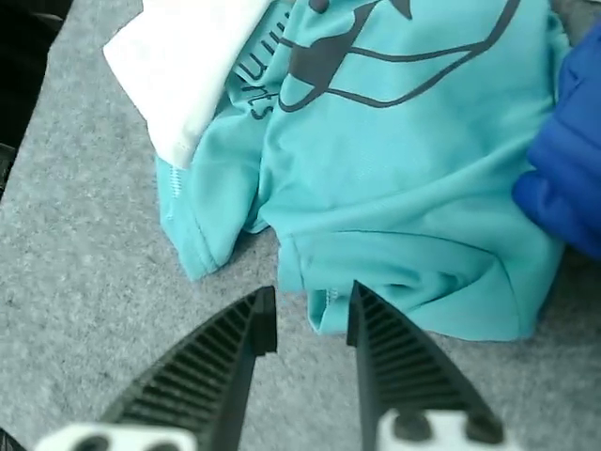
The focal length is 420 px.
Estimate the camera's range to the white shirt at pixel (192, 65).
9 inches
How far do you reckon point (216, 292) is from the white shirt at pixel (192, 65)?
5 inches
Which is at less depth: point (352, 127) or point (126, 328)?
point (352, 127)
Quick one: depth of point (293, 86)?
8 inches
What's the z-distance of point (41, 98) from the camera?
13 inches
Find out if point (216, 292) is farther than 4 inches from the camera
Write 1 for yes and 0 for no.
1
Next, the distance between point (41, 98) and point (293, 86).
10 inches
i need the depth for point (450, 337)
8 inches
